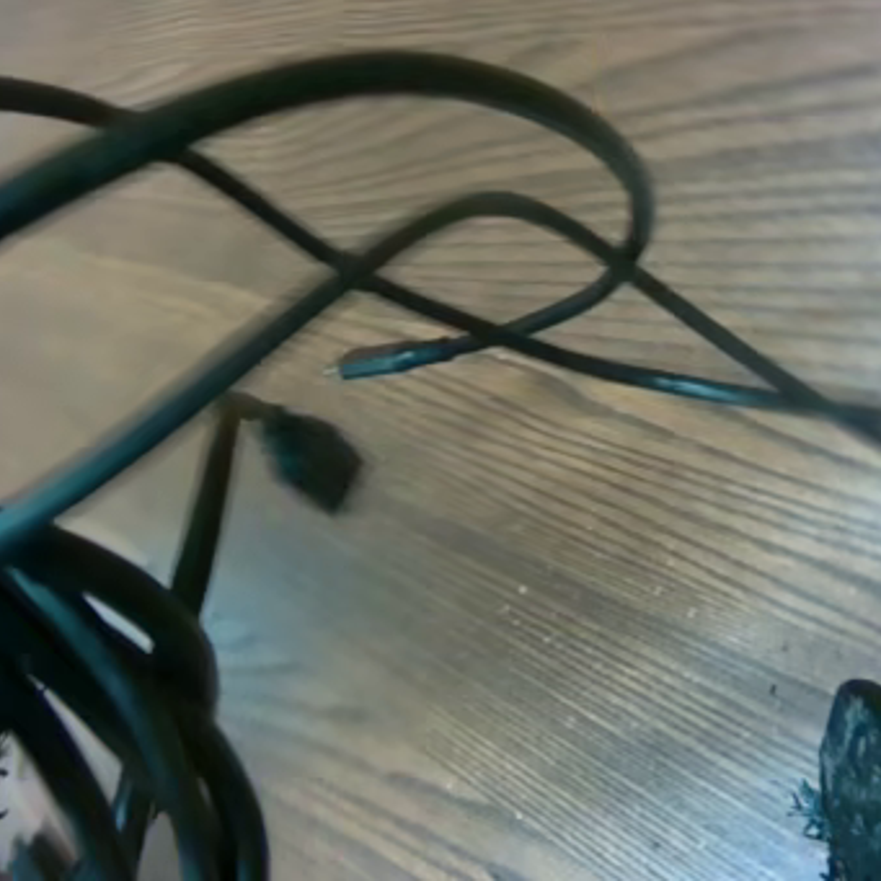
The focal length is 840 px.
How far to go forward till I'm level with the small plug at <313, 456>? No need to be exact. approx. 28 centimetres
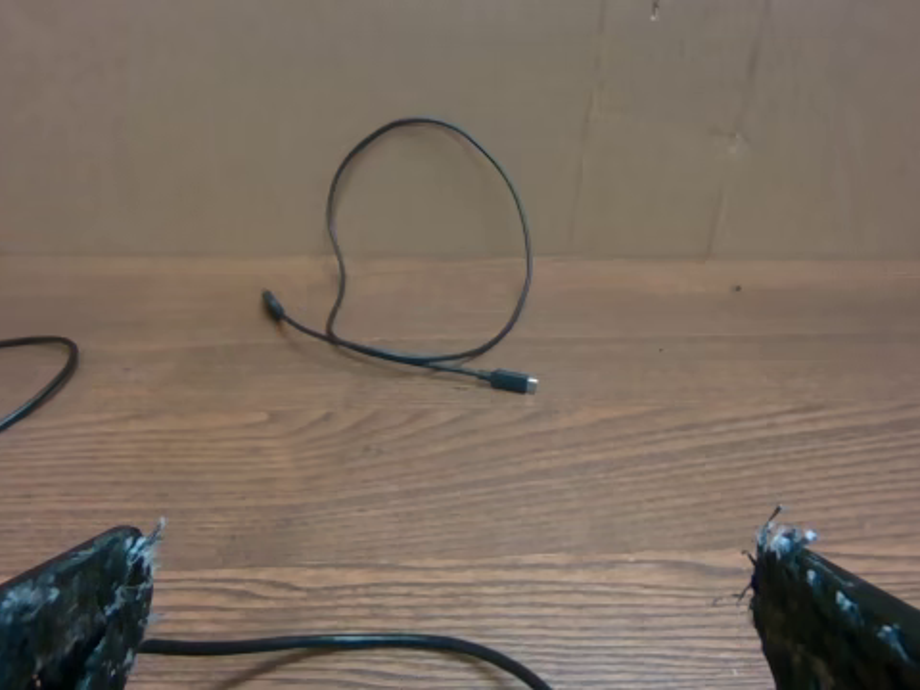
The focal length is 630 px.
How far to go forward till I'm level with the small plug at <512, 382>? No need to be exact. approx. 30 centimetres
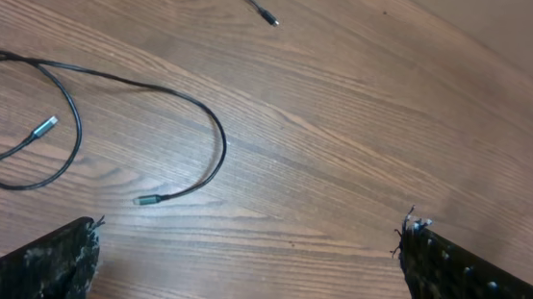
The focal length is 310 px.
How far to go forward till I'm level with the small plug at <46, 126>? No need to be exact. approx. 25 centimetres
